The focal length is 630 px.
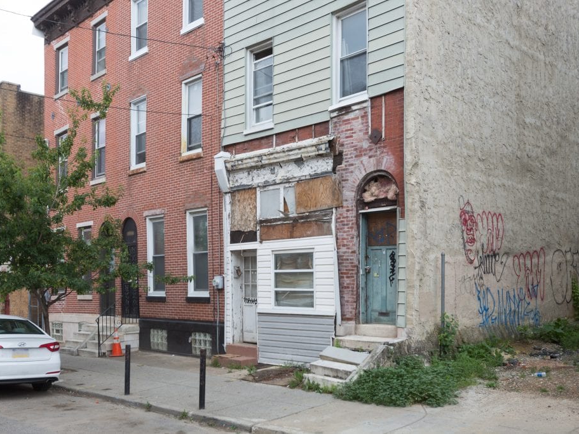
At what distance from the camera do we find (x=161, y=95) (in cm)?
1683

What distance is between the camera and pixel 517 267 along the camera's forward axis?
13.4 metres

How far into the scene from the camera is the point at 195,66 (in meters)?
15.7

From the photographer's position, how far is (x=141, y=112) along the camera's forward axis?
1782 cm

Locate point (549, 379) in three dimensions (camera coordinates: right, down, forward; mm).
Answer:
(4067, 2536, 9958)

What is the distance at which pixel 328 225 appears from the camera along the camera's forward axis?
12.2 meters

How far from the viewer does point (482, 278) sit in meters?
12.4

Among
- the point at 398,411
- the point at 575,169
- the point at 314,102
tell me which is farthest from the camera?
the point at 575,169

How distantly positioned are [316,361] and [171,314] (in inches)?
230

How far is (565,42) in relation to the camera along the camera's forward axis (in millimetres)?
15900

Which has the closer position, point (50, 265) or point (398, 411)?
point (398, 411)

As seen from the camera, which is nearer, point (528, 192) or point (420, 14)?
point (420, 14)

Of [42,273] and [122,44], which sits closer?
[42,273]

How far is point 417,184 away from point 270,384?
4.34 meters

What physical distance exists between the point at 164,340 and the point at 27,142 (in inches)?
520

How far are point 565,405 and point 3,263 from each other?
10.9 meters

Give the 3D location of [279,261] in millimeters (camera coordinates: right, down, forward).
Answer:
(-213, 928, 13209)

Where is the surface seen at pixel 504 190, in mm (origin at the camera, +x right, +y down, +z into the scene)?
(4447, -553, 13166)

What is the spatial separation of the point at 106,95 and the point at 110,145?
493 centimetres

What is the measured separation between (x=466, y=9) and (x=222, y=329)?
339 inches

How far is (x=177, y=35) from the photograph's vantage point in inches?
648

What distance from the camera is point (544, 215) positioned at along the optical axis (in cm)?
1466

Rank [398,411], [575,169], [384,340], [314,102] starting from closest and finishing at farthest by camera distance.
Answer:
[398,411] < [384,340] < [314,102] < [575,169]
